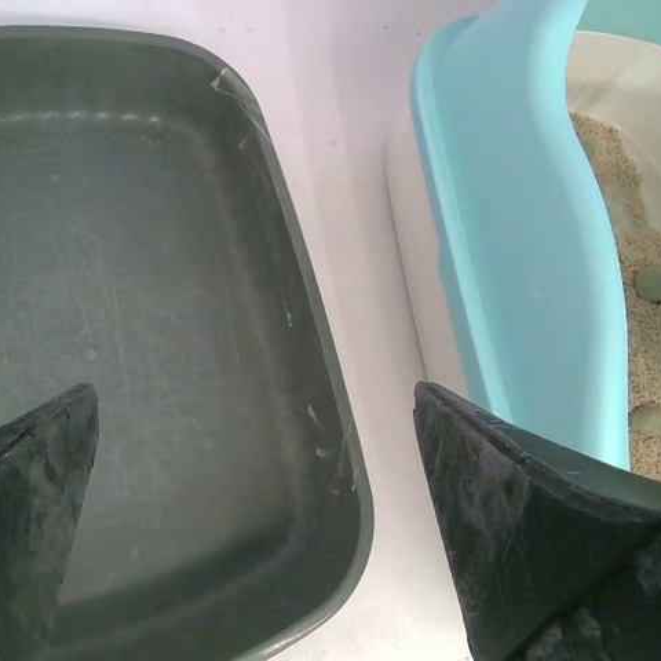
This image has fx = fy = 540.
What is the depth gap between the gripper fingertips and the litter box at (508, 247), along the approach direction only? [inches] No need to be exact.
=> 5
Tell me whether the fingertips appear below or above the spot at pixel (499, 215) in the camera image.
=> below
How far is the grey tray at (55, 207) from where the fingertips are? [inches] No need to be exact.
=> 10
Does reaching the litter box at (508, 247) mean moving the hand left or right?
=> right
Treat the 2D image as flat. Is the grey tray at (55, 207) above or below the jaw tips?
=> above
